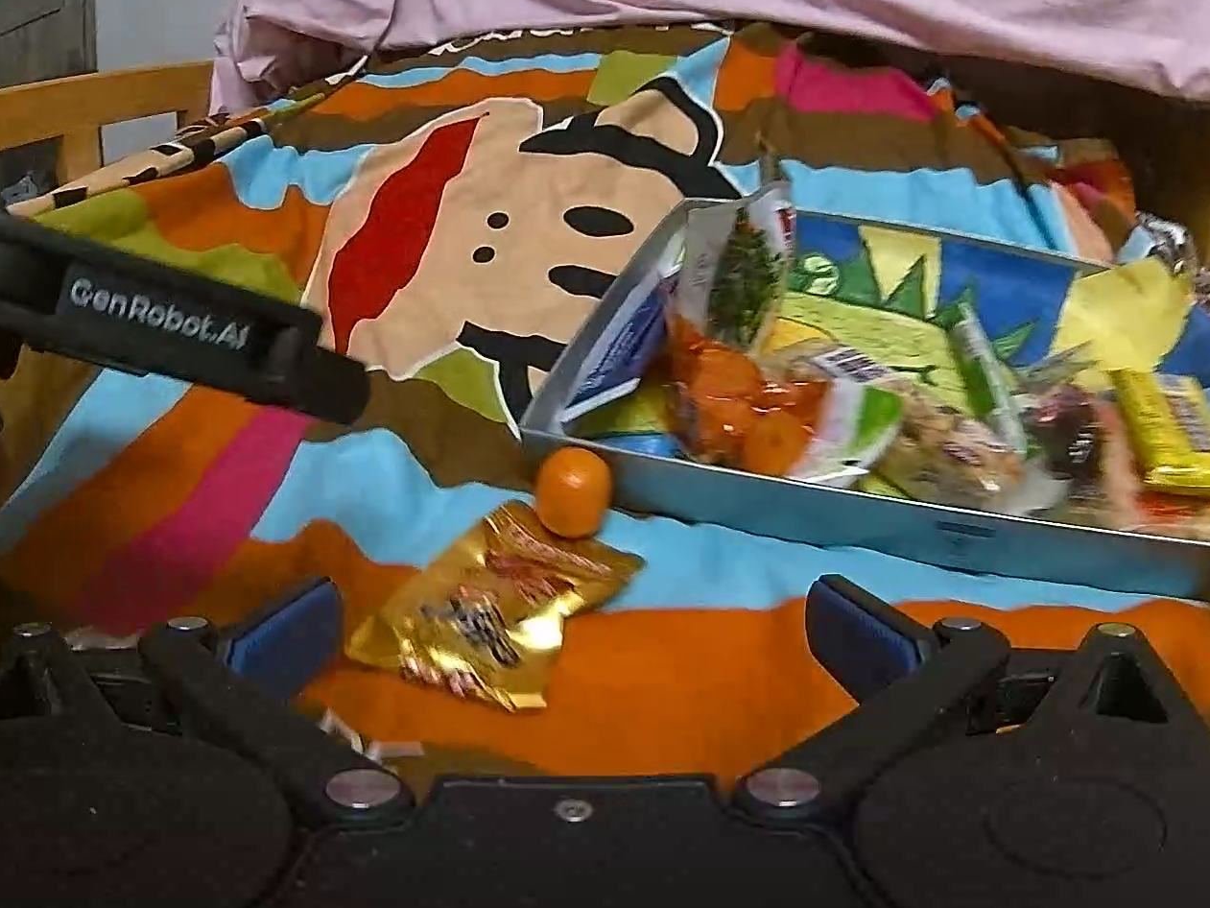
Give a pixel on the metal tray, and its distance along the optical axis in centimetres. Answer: (903, 525), 24.3 cm
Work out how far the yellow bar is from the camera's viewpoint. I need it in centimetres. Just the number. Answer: 23.3
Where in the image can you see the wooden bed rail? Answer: (49, 117)
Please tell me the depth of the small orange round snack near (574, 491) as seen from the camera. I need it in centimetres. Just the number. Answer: 26.5
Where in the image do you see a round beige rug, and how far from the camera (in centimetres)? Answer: Not found.
